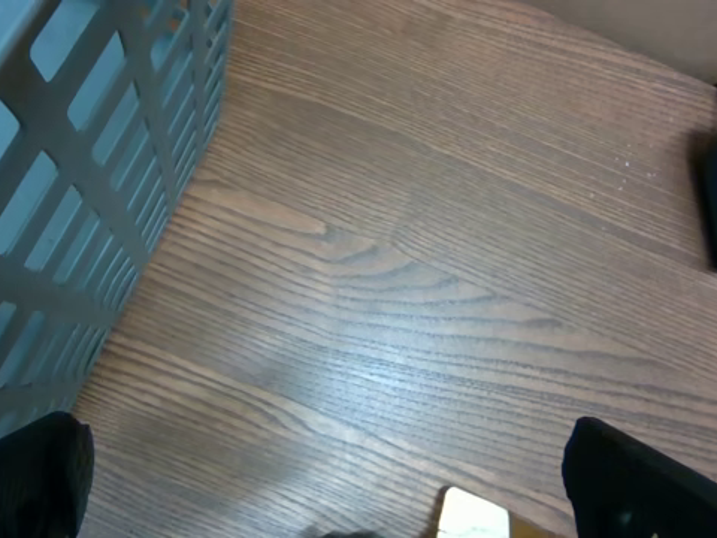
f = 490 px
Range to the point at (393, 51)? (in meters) 0.390m.
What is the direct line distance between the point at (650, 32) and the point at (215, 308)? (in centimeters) 42.1cm.
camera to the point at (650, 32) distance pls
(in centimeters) 42.6cm.
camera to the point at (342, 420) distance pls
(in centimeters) 32.0cm.
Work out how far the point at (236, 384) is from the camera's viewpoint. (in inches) 12.2in.
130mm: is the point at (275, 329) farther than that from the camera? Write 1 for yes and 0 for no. 1
